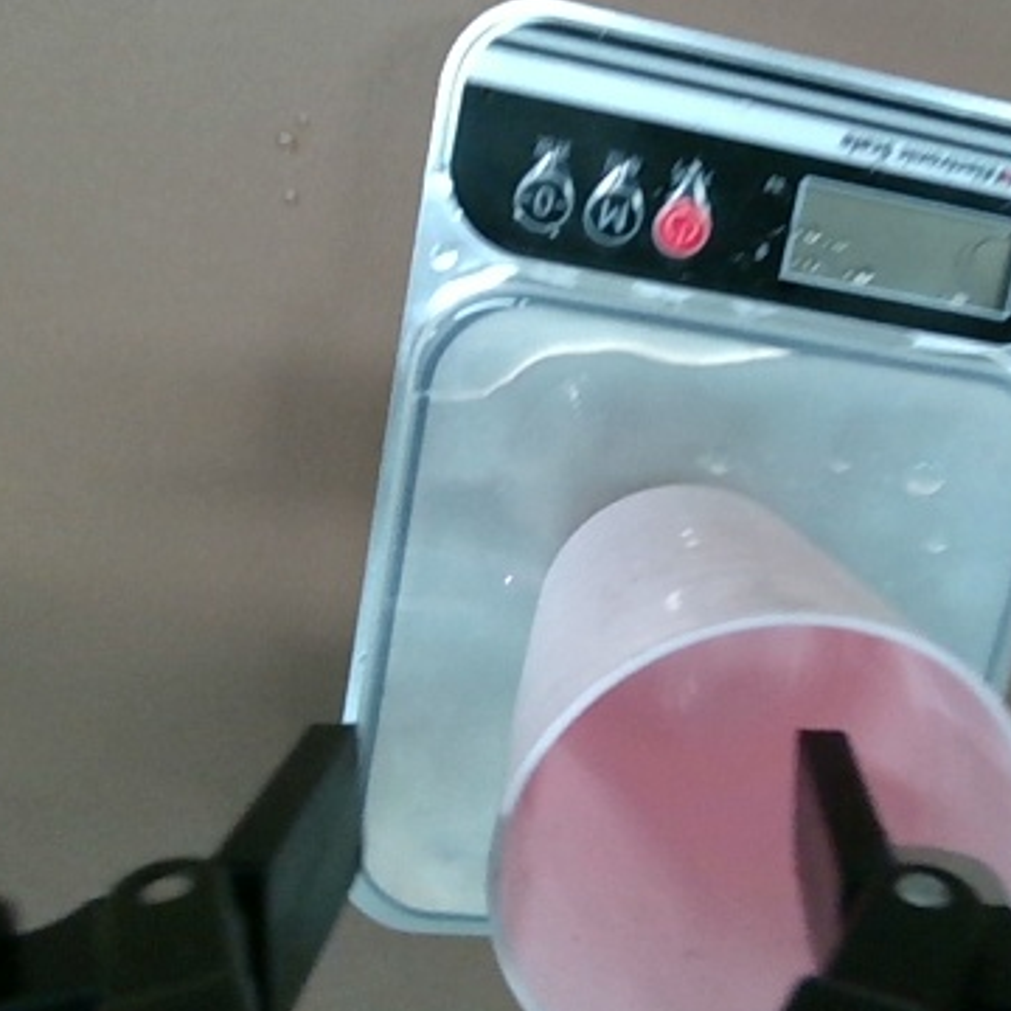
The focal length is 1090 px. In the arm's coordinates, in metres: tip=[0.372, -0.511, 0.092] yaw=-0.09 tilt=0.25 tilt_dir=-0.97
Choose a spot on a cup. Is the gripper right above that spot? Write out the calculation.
Cup: pixel (678, 610)
Going straight down, the gripper lands at: (547, 594)
Gap right in the picture ≈ 0.014 m
Gap up in the picture ≈ 0.031 m
Picture right, in the arm's axes = (cos(yaw), sin(yaw)) = (cos(-0.09), sin(-0.09)) = (0.996, -0.090)
Picture up, in the arm's axes = (-sin(yaw), cos(yaw)) = (0.090, 0.996)
Move = gap right × picture right + gap up × picture up = 0.014 × (0.996, -0.090) + 0.031 × (0.090, 0.996) = (0.017, 0.030) m
Goal = tip + move = (0.372, -0.511) + (0.017, 0.030) = (0.389, -0.481) m
Length of the move = √(0.017² + 0.030²) = 0.034 m
Lined up (within 0.02 m)? 0.034 ≥ 0.02, so no
